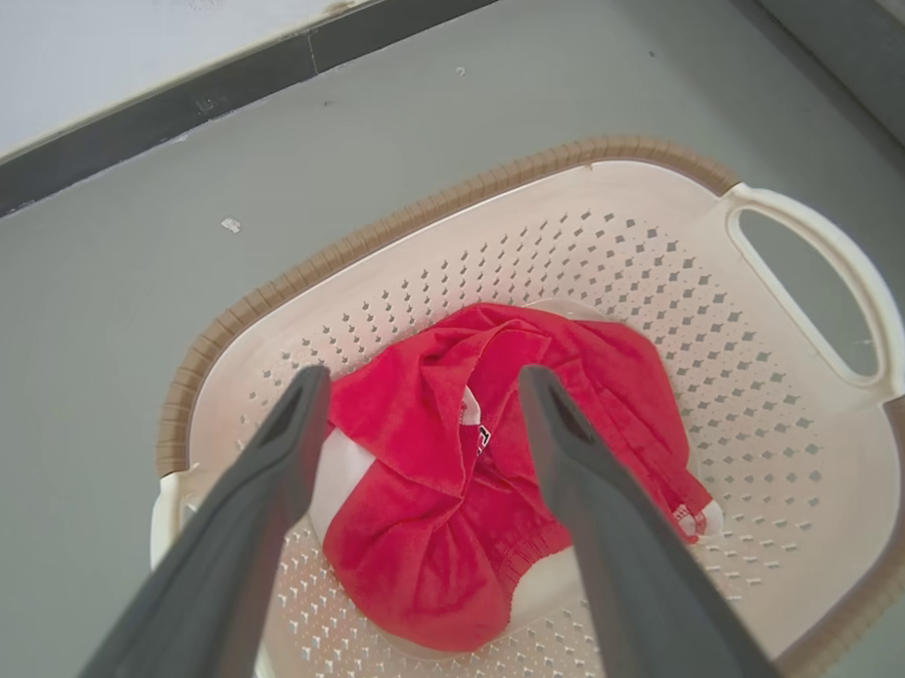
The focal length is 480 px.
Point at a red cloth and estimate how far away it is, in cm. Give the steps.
Position in the image: (445, 527)
Endpoints: (330, 561), (658, 358)
Size in pixels = √((658 - 330)² + (561 - 358)²) = 386 px
Real size ≈ 21.9 cm
Distance from the camera = focal length × real size / size in pixels = 480 × 21.9 / 386 = 27.2 cm
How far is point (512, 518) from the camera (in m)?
0.274
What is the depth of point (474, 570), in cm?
25.0
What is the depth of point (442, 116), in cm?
43.8
